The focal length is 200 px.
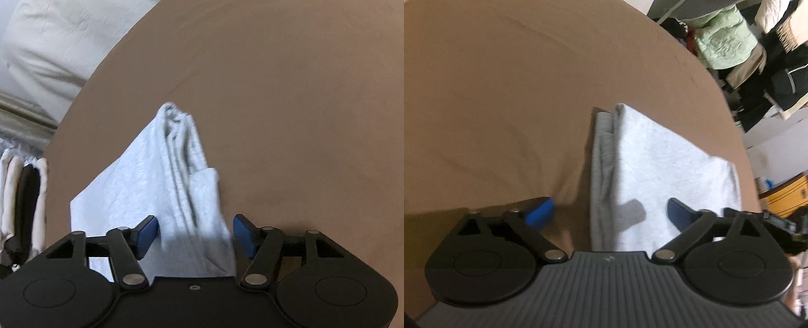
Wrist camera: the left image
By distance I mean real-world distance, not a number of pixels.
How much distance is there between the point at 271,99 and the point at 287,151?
0.050 metres

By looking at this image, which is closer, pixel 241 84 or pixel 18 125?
pixel 241 84

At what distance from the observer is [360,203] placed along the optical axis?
0.104 metres

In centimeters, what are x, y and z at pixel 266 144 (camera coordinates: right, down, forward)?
(5.0, -1.6, 15.9)

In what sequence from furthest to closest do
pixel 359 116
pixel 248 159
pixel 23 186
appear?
1. pixel 23 186
2. pixel 248 159
3. pixel 359 116

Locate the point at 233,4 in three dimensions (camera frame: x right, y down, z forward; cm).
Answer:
(4.9, -23.5, 23.7)

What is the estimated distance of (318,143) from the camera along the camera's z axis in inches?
5.24

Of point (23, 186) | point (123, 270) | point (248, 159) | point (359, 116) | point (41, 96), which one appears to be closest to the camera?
point (123, 270)

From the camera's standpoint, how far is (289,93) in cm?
15.7

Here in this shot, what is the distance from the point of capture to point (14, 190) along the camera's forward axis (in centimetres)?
48.1

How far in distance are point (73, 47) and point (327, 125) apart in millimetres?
946

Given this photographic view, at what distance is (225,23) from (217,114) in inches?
5.74

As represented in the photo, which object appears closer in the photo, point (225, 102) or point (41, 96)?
point (225, 102)

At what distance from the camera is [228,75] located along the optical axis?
0.204 meters

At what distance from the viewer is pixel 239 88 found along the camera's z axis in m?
0.190

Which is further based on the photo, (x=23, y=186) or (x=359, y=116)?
(x=23, y=186)

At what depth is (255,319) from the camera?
0.041m

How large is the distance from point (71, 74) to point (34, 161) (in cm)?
77.3

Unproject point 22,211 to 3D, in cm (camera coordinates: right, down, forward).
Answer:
(-58.4, 14.6, 47.8)

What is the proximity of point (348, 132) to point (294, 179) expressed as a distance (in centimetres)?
5.4

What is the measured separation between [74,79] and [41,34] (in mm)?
298

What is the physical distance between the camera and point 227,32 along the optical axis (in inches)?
8.87

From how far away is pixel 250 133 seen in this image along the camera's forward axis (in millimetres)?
171
